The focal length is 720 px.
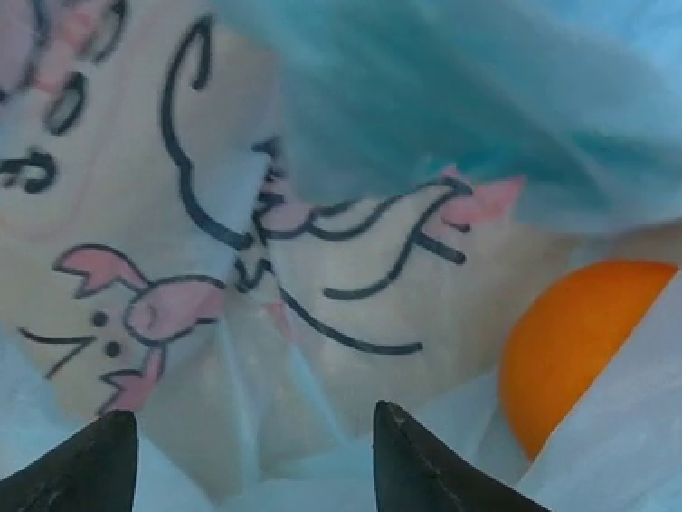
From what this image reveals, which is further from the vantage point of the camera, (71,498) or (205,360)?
(205,360)

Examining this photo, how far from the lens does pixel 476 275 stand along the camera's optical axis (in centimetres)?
27.6

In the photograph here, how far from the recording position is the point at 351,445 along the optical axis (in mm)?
265

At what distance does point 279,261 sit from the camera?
27.4 centimetres

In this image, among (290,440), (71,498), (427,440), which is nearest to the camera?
(71,498)

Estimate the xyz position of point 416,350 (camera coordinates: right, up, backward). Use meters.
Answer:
(0.028, -0.036, -0.271)

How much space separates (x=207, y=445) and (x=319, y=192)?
10.8cm

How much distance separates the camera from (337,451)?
0.266 metres

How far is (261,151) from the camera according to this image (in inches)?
10.93

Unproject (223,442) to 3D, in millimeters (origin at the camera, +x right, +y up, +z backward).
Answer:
(-46, -72, -269)

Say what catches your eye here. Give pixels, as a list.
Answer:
- orange fruit (596,350)

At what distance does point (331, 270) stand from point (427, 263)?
0.119 feet

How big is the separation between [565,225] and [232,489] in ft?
0.529

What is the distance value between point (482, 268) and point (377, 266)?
0.039m

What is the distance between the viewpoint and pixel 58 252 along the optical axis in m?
0.273

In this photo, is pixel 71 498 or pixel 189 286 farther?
pixel 189 286

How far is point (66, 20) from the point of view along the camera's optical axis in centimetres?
28.3

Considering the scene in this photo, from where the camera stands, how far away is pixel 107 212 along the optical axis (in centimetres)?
27.5
